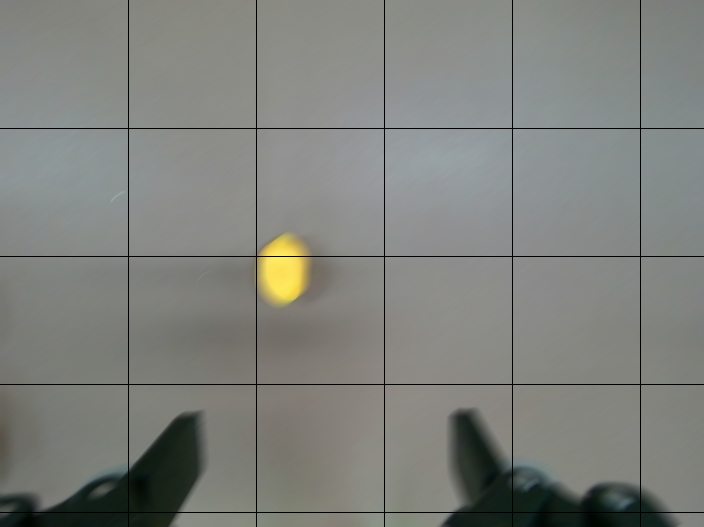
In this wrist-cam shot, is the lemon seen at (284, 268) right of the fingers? no
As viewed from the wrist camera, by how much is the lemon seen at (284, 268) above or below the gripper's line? 12 millimeters up
